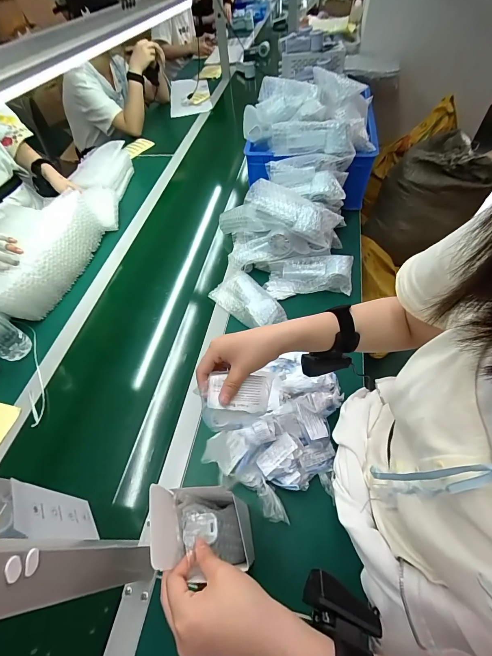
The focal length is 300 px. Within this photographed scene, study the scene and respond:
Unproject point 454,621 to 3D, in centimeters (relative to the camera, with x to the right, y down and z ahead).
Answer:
(20.4, 28.7, 29.5)

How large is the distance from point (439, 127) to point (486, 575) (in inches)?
71.88

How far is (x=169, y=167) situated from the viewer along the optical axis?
119.1 cm

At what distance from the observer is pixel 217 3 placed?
4.520 feet

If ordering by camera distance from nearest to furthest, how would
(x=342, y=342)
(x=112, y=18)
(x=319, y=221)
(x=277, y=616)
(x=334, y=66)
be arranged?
(x=277, y=616), (x=342, y=342), (x=319, y=221), (x=112, y=18), (x=334, y=66)

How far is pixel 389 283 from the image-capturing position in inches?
55.93

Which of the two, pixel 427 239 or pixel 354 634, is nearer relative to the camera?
pixel 354 634

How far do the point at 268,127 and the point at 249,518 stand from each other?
874mm

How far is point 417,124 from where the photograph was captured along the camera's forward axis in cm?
152.5

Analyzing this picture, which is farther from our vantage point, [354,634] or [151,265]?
[151,265]

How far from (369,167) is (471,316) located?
29.53 inches

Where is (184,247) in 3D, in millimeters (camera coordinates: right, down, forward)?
(-382, -503, 1895)

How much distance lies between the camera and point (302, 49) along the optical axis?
4.173 ft

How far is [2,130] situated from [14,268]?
1.507 feet

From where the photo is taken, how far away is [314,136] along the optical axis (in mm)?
718

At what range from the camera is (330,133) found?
2.301 ft

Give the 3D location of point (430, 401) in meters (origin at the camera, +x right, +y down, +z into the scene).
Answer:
(0.151, 0.061, 0.247)

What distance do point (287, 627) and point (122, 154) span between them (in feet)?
4.320

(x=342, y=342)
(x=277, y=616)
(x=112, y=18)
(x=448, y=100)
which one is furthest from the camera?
(x=448, y=100)

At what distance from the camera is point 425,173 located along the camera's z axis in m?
1.345

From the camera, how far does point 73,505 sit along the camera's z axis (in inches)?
18.29

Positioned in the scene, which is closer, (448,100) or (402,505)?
(402,505)

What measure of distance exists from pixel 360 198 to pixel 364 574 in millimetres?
824
